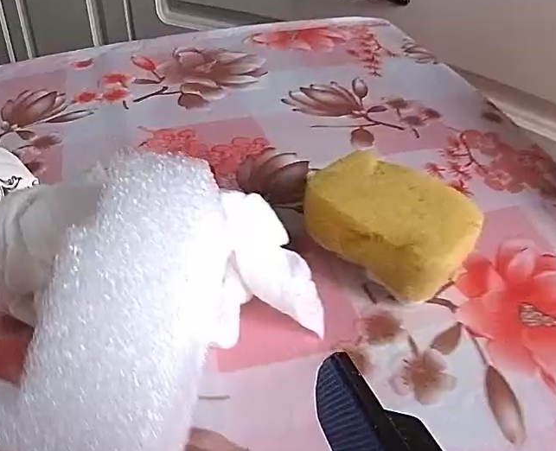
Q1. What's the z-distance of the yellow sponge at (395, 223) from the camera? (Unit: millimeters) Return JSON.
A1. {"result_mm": 199}

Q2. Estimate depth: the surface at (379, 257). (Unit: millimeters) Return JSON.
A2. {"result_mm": 199}

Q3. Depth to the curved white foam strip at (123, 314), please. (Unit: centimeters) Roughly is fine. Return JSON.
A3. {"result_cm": 12}

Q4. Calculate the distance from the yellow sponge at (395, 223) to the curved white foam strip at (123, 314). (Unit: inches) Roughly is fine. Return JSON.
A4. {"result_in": 5}

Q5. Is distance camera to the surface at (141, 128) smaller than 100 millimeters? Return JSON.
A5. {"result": false}

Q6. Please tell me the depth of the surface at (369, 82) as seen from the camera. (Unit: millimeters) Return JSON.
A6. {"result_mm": 354}

